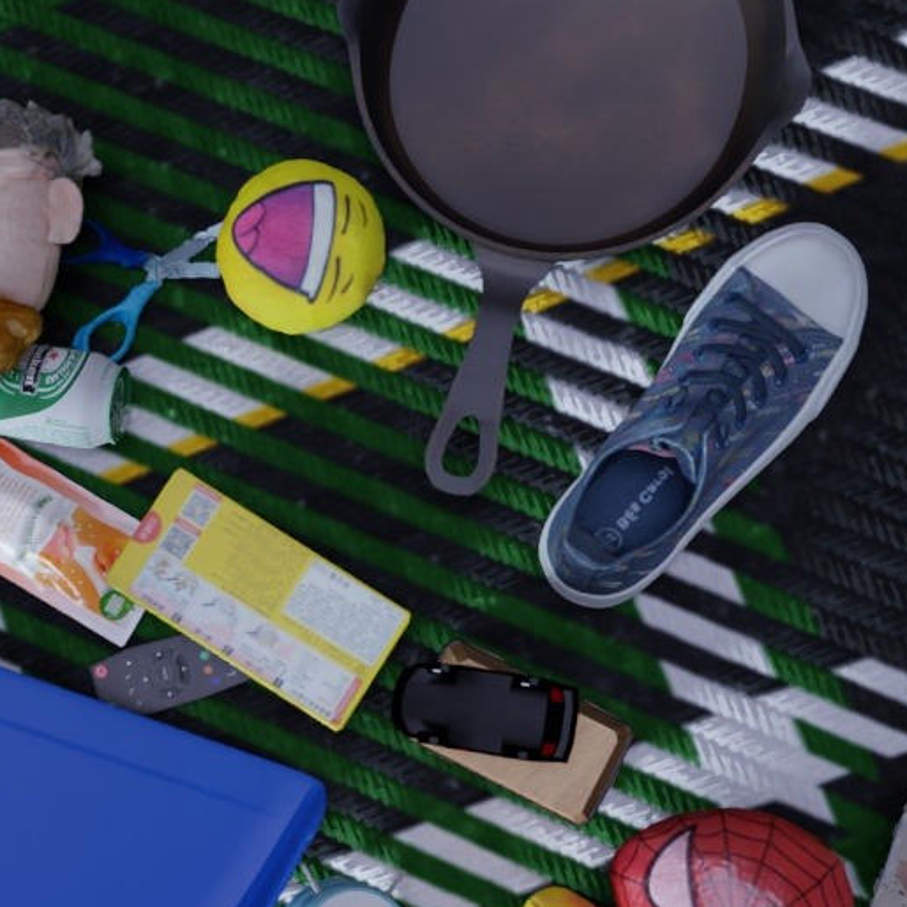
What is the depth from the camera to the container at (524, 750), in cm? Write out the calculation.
Edges: (402, 672), (614, 780)
Actual span across the line of sight: about 12.5 cm
Span in the image = sqrt((614 - 402)^2 + (780 - 672)^2) = 238 px
Focal length: about 1620 px
Distance = focal length * actual span / span in the image = 1620 * 12.5 / 238 = 85.1 cm
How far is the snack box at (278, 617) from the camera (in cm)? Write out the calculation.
Edges: (140, 523), (378, 674)
Actual span across the line of sight: about 15.3 cm
Span in the image = sqrt((378 - 140)^2 + (674 - 523)^2) = 282 px
Distance = focal length * actual span / span in the image = 1620 * 15.3 / 282 = 87.9 cm
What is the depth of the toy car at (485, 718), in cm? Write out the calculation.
Edges: (392, 697), (576, 726)
Actual span across the line of sight: about 9.3 cm
Span in the image = sqrt((576 - 392)^2 + (726 - 697)^2) = 186 px
Distance = focal length * actual span / span in the image = 1620 * 9.3 / 186 = 81.0 cm
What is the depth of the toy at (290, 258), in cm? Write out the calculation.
Edges: (300, 159), (300, 335)
Actual span across the line of sight: about 9.6 cm
Span in the image = 335 - 159 = 176 px
Distance = focal length * actual span / span in the image = 1620 * 9.6 / 176 = 88.4 cm
